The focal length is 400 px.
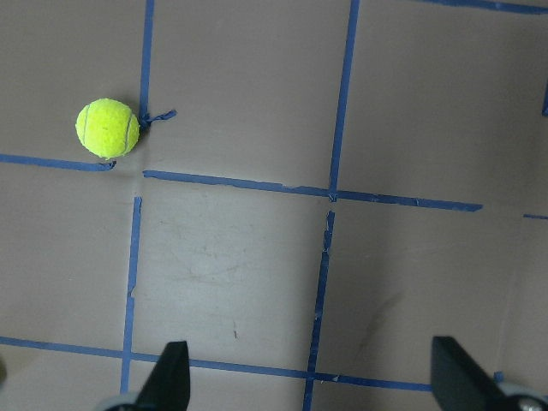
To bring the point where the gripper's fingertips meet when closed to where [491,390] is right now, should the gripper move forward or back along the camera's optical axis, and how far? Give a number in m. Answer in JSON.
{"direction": "back", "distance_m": 0.050}

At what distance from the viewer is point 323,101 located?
1.565ft

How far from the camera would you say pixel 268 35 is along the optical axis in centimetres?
46.9

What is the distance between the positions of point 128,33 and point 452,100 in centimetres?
39.5

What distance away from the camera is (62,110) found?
1.583 feet

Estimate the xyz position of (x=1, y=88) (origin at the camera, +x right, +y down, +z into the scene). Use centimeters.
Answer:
(-33.7, -14.2, 48.0)

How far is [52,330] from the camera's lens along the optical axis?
516 mm

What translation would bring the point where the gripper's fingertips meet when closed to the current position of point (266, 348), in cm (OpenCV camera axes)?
(-2.6, 12.7, 35.3)

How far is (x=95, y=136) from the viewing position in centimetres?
42.5

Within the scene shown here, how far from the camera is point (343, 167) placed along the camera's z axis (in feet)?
1.593

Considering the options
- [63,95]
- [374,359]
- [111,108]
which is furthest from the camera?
[374,359]

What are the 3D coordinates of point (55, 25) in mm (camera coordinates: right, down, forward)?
(-266, -215, 471)

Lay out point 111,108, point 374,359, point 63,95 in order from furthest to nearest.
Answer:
point 374,359 → point 63,95 → point 111,108

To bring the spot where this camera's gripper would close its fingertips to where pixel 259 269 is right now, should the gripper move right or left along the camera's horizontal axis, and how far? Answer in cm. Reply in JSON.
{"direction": "left", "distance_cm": 3.6}

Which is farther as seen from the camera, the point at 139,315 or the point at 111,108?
the point at 139,315

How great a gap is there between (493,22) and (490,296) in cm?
33.3

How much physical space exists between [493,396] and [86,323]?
51.8 cm

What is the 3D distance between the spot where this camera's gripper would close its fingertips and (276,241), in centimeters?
33.7

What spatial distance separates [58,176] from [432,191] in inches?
18.25

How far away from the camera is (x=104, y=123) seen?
0.423 m

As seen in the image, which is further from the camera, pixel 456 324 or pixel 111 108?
pixel 456 324

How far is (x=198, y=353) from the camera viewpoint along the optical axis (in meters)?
0.516

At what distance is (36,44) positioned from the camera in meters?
0.474

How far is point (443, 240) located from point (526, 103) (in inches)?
7.51

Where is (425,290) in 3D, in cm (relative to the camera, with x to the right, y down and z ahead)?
(18.6, 10.9, 50.1)

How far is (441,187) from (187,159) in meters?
0.314
